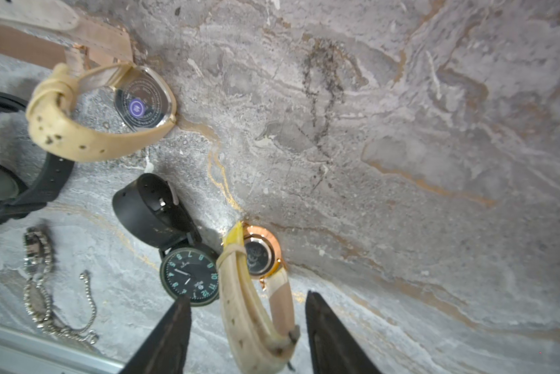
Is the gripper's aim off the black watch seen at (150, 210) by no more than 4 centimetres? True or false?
false
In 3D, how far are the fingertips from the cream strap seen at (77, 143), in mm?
90 millimetres
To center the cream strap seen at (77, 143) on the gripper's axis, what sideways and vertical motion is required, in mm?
left: 62 millimetres and up: 63 millimetres
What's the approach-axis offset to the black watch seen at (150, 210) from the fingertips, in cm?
4.0 centimetres
